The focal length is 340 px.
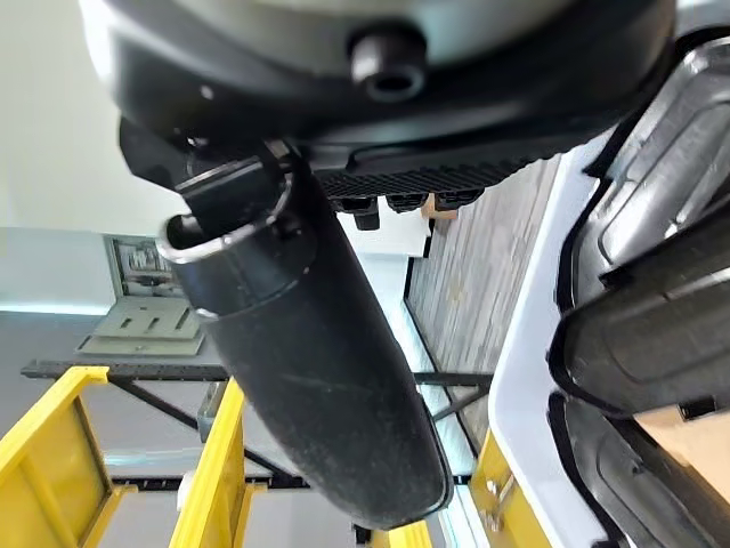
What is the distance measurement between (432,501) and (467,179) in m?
0.082

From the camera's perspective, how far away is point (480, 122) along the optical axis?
0.054m

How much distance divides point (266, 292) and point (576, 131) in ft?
0.193

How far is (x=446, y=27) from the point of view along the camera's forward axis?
43 millimetres

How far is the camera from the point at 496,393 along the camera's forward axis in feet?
1.718

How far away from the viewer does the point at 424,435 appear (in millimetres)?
85

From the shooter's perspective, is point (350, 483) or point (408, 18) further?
point (350, 483)

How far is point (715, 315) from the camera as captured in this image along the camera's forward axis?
248 mm

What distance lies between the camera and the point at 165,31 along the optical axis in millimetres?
41

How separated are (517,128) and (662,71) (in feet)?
0.085

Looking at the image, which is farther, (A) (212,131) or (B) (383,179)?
(B) (383,179)

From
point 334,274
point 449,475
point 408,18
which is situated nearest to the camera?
point 408,18

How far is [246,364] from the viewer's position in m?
0.066

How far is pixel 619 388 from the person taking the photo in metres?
0.327

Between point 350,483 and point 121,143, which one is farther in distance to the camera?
point 350,483

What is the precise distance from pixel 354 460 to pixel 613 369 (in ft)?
1.169

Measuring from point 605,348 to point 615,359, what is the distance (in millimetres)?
14

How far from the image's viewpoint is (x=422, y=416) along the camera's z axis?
3.39 inches

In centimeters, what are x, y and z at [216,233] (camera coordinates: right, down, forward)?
(-2.7, -0.9, 6.4)

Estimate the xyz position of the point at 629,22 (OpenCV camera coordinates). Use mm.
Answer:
(36, -36, 46)

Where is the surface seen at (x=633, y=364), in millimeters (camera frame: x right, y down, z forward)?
(247, 73, 313)

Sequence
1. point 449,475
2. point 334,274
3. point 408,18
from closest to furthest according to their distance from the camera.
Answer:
1. point 408,18
2. point 334,274
3. point 449,475
